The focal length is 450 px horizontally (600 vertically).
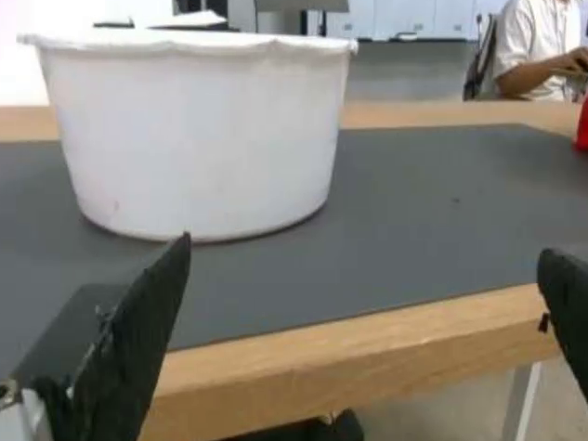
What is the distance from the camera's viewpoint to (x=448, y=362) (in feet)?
0.730

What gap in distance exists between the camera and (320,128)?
0.313m

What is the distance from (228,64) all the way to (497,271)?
0.186 metres

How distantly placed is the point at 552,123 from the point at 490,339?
629 mm

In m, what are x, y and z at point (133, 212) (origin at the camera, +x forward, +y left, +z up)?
(0.288, 0.099, 0.003)

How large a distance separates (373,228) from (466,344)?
0.115 metres

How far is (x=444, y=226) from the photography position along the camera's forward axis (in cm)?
33.4

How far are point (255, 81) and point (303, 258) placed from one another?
0.085 m

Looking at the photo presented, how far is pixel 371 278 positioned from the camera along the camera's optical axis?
0.266m

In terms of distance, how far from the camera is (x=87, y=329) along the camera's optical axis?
9.1 cm

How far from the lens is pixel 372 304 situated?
0.240 m

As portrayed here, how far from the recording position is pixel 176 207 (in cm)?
28.4

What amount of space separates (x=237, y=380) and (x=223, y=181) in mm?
112

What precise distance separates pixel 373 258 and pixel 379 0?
2914mm

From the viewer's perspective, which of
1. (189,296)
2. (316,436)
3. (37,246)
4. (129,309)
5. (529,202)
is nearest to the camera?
(129,309)

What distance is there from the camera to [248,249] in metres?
0.296

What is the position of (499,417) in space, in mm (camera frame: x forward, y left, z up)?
(1377, -662, -475)

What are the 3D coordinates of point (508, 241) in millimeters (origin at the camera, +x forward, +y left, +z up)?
(312, -154, -11)

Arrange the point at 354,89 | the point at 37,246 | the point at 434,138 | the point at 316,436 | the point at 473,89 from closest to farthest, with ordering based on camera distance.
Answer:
the point at 37,246 → the point at 434,138 → the point at 316,436 → the point at 473,89 → the point at 354,89

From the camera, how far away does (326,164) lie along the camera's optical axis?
33.6 cm

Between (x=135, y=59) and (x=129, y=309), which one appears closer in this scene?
(x=129, y=309)

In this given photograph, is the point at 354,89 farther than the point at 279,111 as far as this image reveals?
Yes

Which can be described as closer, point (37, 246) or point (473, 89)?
point (37, 246)
